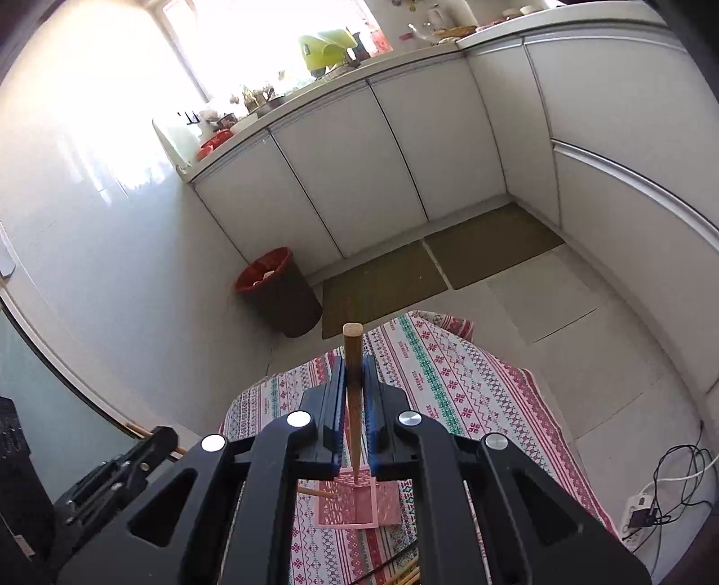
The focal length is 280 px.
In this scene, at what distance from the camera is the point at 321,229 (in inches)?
44.35

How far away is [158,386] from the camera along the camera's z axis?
21.32 inches

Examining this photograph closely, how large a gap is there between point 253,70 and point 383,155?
1033 mm

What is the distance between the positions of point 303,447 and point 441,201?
3.804 ft

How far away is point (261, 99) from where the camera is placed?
1.197 m

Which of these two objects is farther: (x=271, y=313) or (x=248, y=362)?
(x=271, y=313)

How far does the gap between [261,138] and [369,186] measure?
459mm

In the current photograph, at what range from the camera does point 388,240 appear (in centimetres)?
118.6

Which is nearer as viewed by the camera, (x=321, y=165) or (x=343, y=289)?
(x=321, y=165)

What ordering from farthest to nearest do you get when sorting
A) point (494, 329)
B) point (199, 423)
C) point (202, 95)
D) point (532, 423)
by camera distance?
1. point (202, 95)
2. point (494, 329)
3. point (199, 423)
4. point (532, 423)

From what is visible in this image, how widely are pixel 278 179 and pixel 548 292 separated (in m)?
1.030

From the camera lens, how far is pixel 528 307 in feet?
2.339

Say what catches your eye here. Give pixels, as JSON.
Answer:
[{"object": "pink holder", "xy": [360, 500]}]

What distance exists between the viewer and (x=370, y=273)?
119.4 cm

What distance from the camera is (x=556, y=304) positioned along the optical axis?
0.664m

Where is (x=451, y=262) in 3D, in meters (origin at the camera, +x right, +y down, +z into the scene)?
(0.372, -0.134, 1.014)

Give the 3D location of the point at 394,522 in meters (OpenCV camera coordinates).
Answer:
(0.049, 0.282, 0.260)

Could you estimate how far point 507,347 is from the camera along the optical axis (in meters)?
0.664
